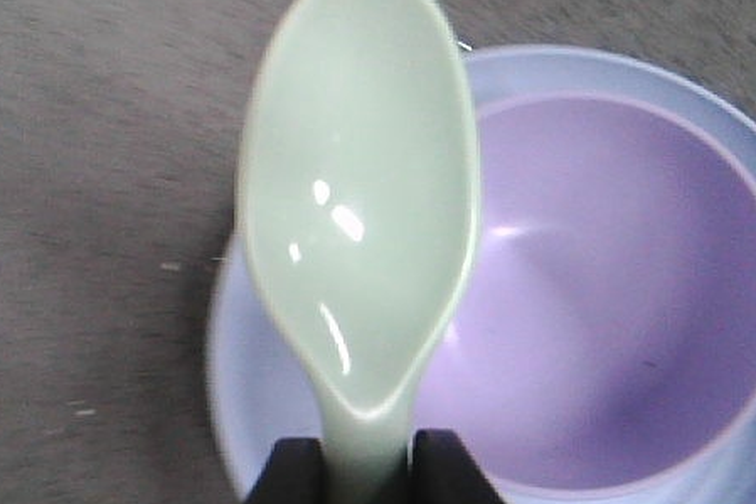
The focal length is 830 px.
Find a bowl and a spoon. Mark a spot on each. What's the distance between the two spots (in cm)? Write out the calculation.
Bowl: at (613, 343), depth ≈ 30.1 cm
Spoon: at (359, 182), depth ≈ 12.1 cm
Difference across the image ≈ 9.7 cm
Depth difference = 30.1 - 12.1 = 18.0 cm
Straight-line distance = √(difference across the image² + depth difference²) = √(9.7² + 18.0²) = 20.4 cm
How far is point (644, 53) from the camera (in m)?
0.348
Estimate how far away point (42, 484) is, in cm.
33.2
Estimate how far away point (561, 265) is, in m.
0.309
